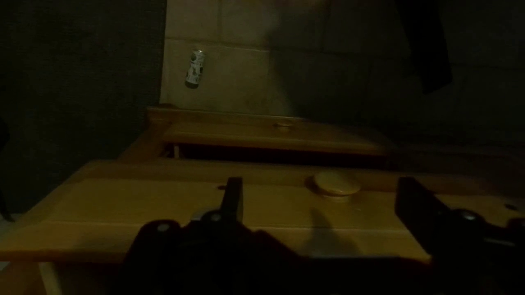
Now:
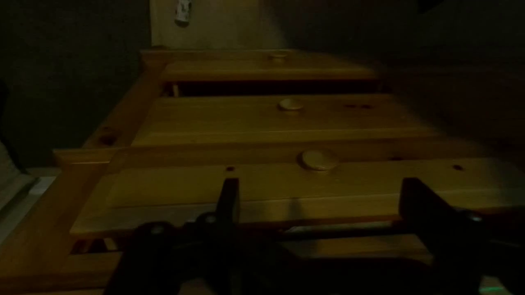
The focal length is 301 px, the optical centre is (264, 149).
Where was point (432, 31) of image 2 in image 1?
[438, 111]
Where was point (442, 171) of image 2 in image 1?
hidden
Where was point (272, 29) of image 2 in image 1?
[280, 97]
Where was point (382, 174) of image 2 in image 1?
hidden
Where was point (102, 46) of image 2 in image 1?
[111, 100]
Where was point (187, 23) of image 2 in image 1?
[196, 85]
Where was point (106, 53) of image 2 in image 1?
[114, 107]
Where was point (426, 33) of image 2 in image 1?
[432, 112]
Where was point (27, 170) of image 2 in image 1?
[11, 216]
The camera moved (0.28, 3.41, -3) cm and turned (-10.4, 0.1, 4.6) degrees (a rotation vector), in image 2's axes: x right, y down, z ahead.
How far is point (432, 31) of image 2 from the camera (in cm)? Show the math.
Match in image 1: (438, 111)
Lens distortion: small
Without the rotation = (438, 111) rotated by (10.4, -0.1, -4.6) degrees = (439, 39)
Disparity in y = 39 - 31 = 8 px, too small to triangulate
Estimated depth: about 90.0 cm
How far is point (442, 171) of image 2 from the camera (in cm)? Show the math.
Match in image 1: hidden, so can't triangulate
Estimated depth: about 37.3 cm
